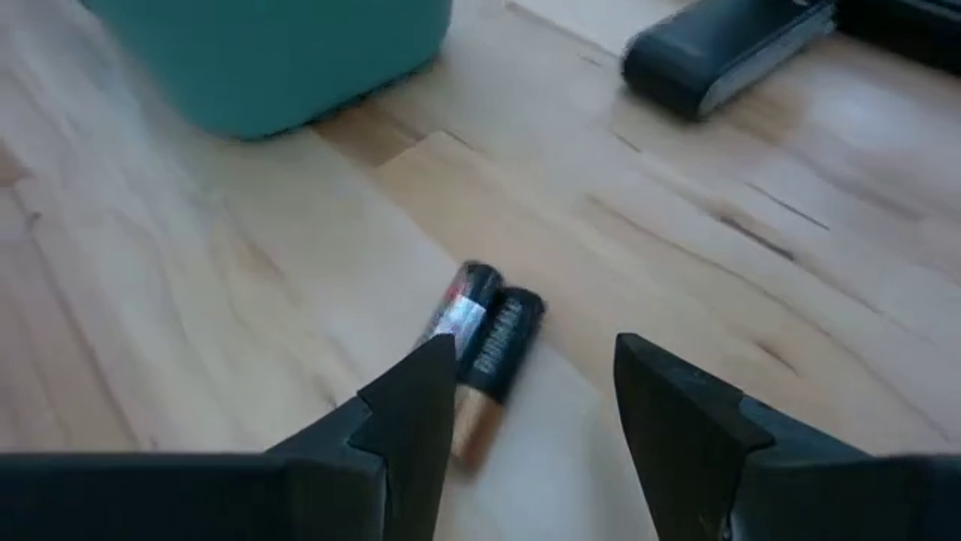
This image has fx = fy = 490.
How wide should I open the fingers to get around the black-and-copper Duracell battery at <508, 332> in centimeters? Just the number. 1.3
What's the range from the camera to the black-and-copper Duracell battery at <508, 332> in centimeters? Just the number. 13.0
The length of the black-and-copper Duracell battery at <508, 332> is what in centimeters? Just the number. 4.8
